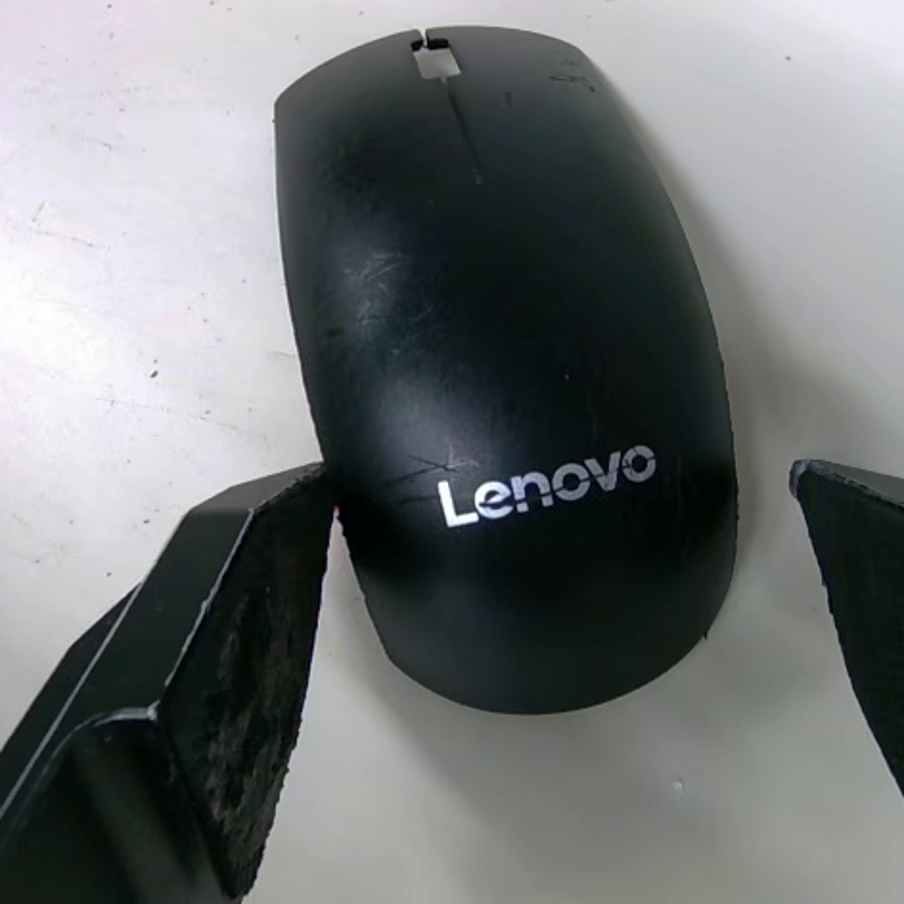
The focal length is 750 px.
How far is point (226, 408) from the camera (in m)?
0.114
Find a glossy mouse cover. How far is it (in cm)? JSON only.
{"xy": [514, 368], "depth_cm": 9.3}
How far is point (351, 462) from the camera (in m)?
0.097
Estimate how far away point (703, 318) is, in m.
0.106
